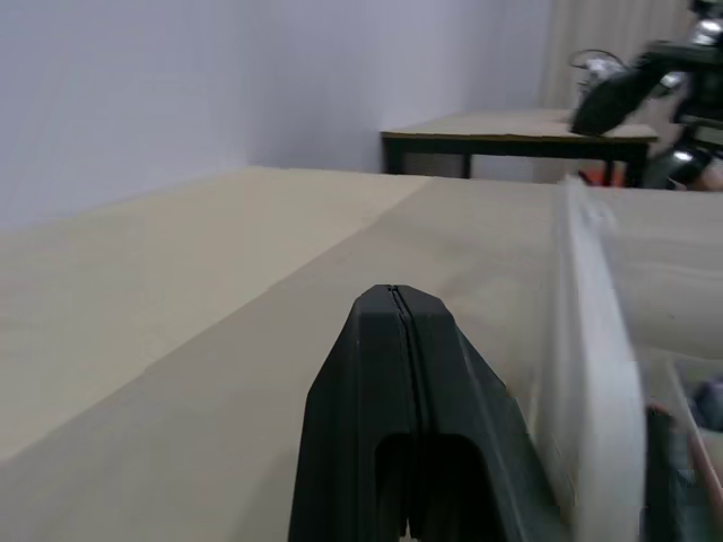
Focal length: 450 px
**How far does the surface at 420,356 lie from the point of view of this shot?
A: 1.0 cm B: 3.6 cm C: 6.6 cm D: 1.9 cm**
C

**depth from camera for the surface at 436,302
A: 5.5 cm B: 3.5 cm C: 8.5 cm D: 13.1 cm**
C

**Depth-wise, which is further back, the surface at 172,372 or the surface at 496,391?
A: the surface at 496,391 B: the surface at 172,372**
B

**how far is it the surface at 229,315 to the surface at 172,372
A: 1.4 cm B: 3.8 cm C: 6.2 cm D: 2.3 cm**
C

